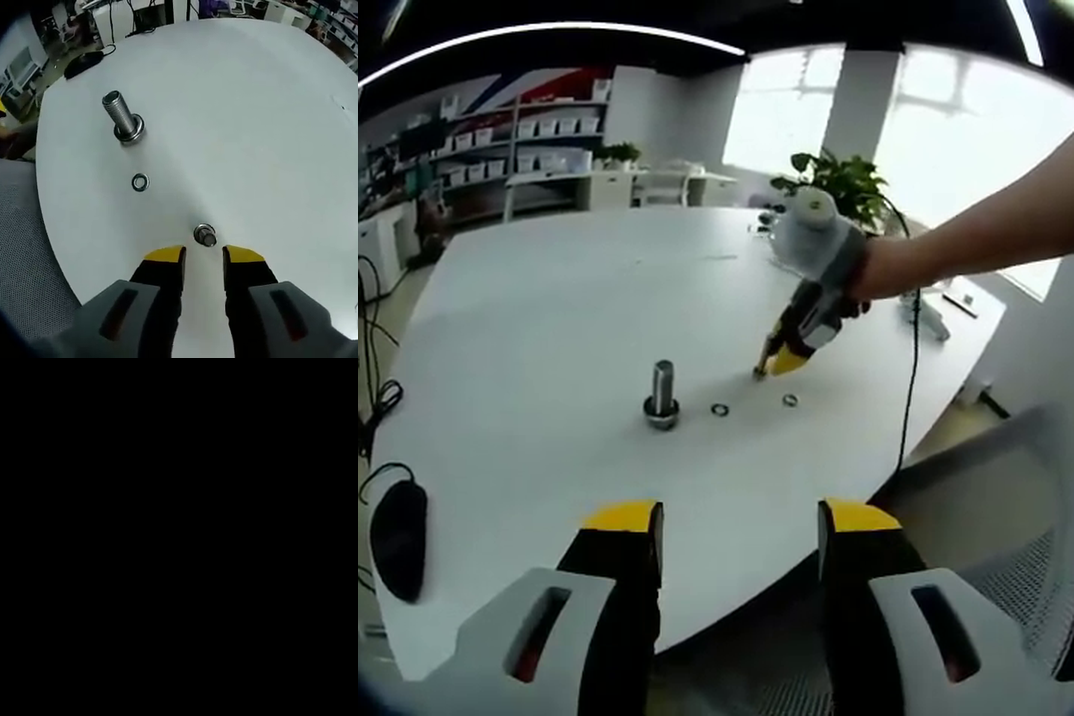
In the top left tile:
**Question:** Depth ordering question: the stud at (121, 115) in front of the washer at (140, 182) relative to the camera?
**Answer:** yep

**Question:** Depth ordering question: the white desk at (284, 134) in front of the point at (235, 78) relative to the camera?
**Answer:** yep

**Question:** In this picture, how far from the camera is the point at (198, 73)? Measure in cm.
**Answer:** approx. 20.6 centimeters

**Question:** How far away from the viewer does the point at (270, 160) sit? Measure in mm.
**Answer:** approx. 156 millimeters

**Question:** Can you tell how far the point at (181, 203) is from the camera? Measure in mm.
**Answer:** approx. 153 millimeters

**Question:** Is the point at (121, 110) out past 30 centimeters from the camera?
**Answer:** nope

